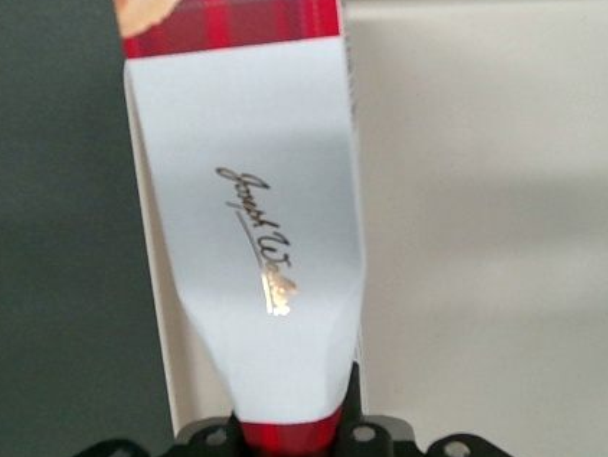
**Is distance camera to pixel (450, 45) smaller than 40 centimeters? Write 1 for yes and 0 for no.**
1

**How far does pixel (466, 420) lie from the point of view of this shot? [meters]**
approximately 0.275 meters

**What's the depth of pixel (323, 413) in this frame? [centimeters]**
approximately 11.7 centimeters

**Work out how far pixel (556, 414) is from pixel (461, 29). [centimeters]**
approximately 19.3 centimeters

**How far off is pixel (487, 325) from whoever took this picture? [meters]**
approximately 0.260 meters

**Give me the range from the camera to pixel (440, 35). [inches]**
approximately 8.7 inches

